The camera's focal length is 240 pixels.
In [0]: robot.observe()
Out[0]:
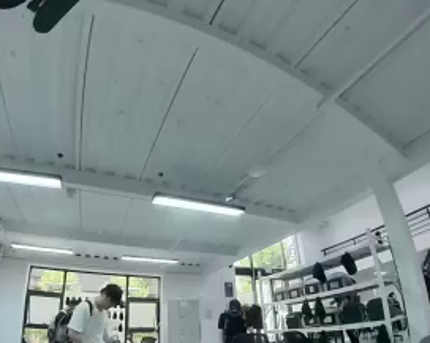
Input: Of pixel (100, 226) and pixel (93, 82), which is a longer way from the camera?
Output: pixel (100, 226)
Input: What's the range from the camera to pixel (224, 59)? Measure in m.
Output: 1.77 meters
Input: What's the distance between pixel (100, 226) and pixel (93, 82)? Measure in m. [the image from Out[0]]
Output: 2.85 meters
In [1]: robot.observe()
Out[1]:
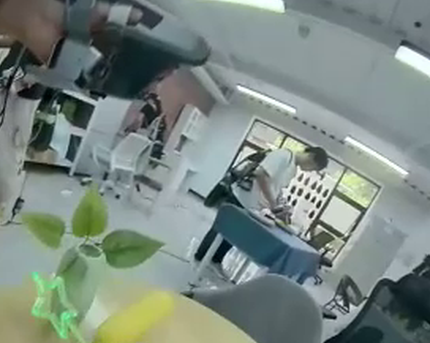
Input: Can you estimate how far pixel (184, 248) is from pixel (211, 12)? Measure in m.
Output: 3.31 meters
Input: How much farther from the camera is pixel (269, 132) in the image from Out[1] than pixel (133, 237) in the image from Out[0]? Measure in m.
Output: 1.45 meters
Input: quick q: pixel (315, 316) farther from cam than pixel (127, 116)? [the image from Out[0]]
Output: yes
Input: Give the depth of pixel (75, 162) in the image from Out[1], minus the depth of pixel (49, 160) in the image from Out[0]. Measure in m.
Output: 0.66 meters
